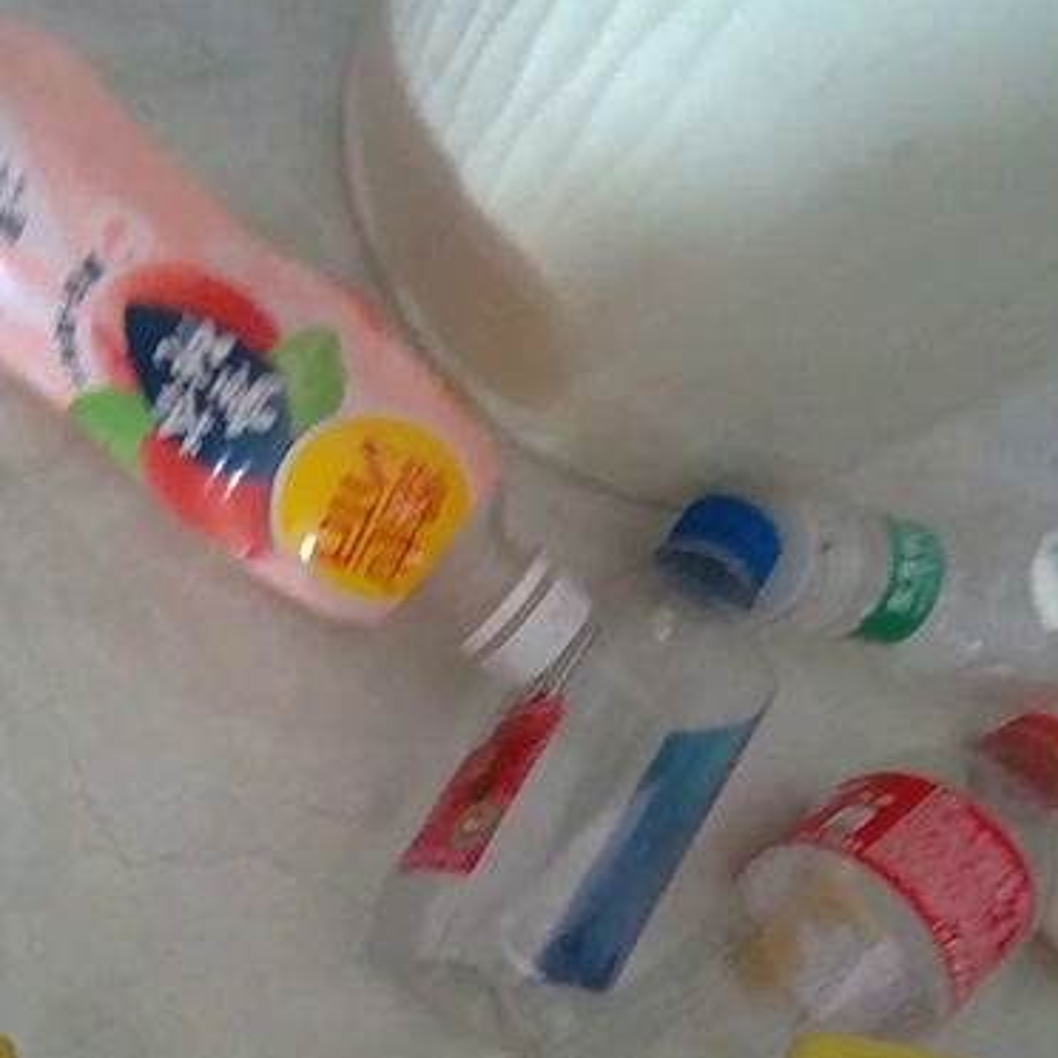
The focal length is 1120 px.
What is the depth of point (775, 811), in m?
0.343
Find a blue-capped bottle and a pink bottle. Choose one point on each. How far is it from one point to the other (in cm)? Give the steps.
Blue-capped bottle: at (544, 854), depth ≈ 26.2 cm
Pink bottle: at (15, 211), depth ≈ 24.1 cm
Gap in the image plane ≈ 18.5 cm
Depth gap = 26.2 − 24.1 = 2.1 cm
Straight-line distance = √(gap in the image plane² + depth gap²) = √(18.5² + 2.1²) = 18.6 cm
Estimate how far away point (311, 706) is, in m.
0.296
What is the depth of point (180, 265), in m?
0.247
